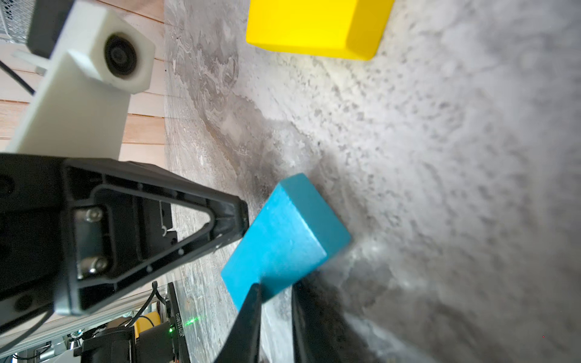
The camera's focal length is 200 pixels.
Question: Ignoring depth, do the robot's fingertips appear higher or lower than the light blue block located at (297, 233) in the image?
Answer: Lower

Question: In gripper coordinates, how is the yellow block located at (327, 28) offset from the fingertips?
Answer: 1.3 centimeters right, 9.8 centimeters up, 0.6 centimeters forward

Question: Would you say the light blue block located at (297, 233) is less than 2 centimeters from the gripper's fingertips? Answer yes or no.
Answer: No

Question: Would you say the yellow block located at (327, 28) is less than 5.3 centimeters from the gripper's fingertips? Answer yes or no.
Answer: No

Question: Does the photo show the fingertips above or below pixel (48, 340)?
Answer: Above

